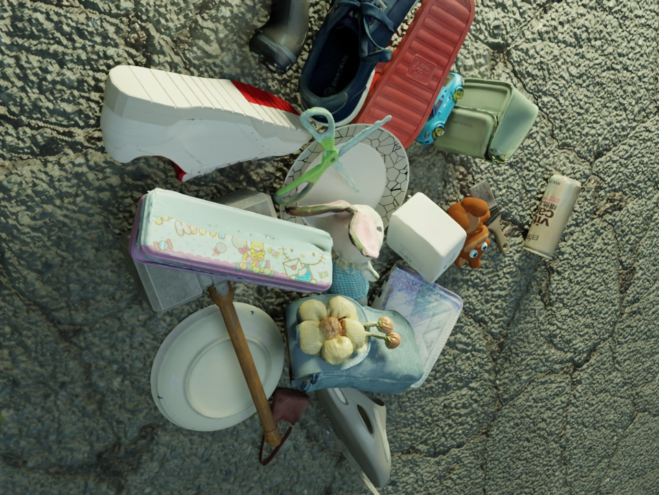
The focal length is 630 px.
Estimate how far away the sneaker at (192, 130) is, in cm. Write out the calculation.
Edge pixels: (101, 110), (309, 141)
True span across the view ~ 23.0 cm
Apparent span = sqrt((309 - 101)**2 + (141 - 110)**2) = 210 px
Distance from the camera = focal length * true span / apparent span = 630 * 23.0 / 210 = 69.0 cm
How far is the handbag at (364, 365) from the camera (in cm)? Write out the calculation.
Edge pixels: (287, 347), (418, 347)
True span across the view ~ 16.7 cm
Apparent span = 418 - 287 = 131 px
Distance from the camera = focal length * true span / apparent span = 630 * 16.7 / 131 = 80.3 cm
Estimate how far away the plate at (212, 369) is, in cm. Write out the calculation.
Edge pixels: (151, 365), (284, 364)
True span across the view ~ 17.0 cm
Apparent span = sqrt((284 - 151)**2 + (365 - 364)**2) = 133 px
Distance from the camera = focal length * true span / apparent span = 630 * 17.0 / 133 = 80.5 cm
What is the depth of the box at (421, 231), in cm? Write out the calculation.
Edge pixels: (395, 209), (453, 263)
True span across the view ~ 10.9 cm
Apparent span = sqrt((453 - 395)**2 + (263 - 209)**2) = 79 px
Distance from the camera = focal length * true span / apparent span = 630 * 10.9 / 79 = 86.9 cm
